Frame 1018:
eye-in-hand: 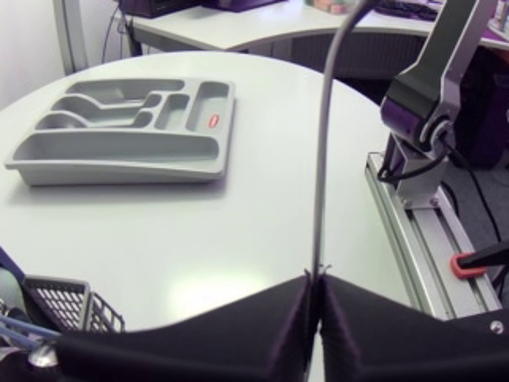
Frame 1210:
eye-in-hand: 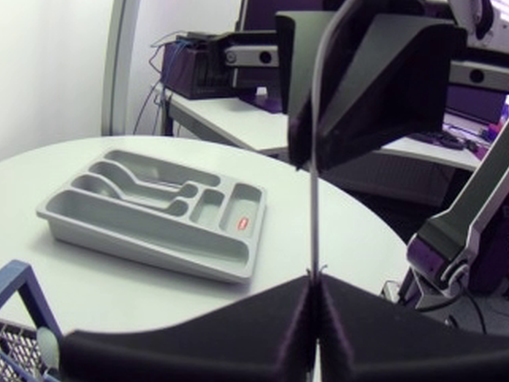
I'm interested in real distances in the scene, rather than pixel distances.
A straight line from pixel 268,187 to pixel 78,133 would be 77 cm long.
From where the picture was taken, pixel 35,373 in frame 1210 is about 22 cm away.
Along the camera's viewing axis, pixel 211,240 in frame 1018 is 43 cm out.
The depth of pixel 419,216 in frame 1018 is 39 cm.
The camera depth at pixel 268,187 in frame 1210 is 82 cm.
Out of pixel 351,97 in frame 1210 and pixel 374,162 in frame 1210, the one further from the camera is pixel 374,162 in frame 1210.
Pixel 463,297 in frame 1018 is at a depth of 30 cm.
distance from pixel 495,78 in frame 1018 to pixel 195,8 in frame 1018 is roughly 134 cm
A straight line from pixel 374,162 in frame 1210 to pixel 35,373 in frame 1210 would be 240 cm long.
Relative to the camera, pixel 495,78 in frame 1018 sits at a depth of 129 cm.
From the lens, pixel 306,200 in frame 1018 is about 48 cm away.
